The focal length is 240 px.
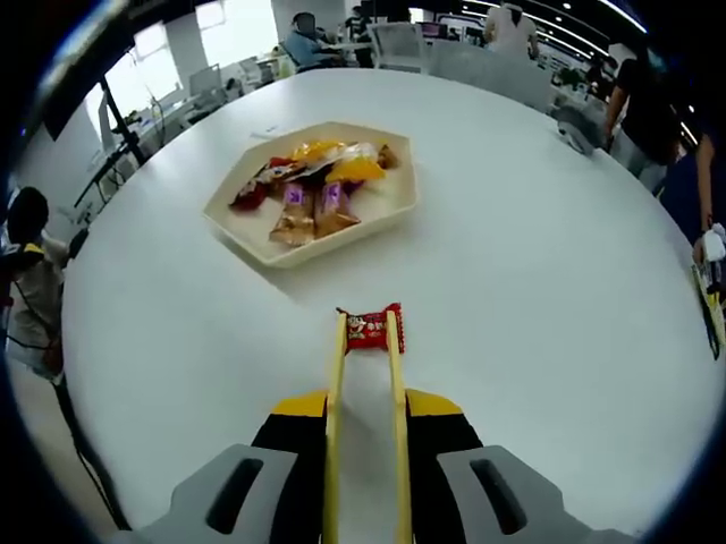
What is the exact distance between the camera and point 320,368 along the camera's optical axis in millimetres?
143

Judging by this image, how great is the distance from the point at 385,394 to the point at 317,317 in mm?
69

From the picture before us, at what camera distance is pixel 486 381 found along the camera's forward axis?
13.2 cm

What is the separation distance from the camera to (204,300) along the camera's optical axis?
172mm

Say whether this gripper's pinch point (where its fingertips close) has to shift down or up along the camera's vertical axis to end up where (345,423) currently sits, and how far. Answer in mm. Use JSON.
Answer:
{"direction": "down", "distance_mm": 30}

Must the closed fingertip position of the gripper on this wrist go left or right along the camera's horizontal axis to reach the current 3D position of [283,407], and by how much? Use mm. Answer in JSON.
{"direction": "left", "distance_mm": 45}

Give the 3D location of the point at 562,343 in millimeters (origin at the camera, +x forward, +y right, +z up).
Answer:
(137, 153, -50)

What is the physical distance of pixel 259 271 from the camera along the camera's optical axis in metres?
0.184

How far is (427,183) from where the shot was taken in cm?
23.1

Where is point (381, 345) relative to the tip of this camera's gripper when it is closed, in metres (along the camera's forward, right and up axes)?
(0.013, -0.003, 0.016)

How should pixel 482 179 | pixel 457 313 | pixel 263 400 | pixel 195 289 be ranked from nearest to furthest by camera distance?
pixel 263 400 → pixel 457 313 → pixel 195 289 → pixel 482 179

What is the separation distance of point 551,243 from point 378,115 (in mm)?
331

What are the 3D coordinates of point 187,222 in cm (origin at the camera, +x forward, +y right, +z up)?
(22.8, -22.0, 7.0)

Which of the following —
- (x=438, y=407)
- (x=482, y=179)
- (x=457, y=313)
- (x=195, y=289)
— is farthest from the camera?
(x=482, y=179)

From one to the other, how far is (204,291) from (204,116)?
269.5cm

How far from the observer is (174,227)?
0.227m

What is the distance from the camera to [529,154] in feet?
0.909

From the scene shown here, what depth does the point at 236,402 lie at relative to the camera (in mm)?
131

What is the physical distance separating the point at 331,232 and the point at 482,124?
0.373 meters

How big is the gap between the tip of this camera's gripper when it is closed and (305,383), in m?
0.052

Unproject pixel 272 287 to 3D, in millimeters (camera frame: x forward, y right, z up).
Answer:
(176, -73, -6)

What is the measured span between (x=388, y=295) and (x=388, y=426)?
8.9 centimetres

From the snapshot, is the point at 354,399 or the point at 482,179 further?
the point at 482,179

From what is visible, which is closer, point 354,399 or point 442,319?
point 354,399

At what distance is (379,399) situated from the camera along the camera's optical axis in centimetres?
13.2

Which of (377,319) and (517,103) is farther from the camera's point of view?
(517,103)

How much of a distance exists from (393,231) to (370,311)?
73 millimetres
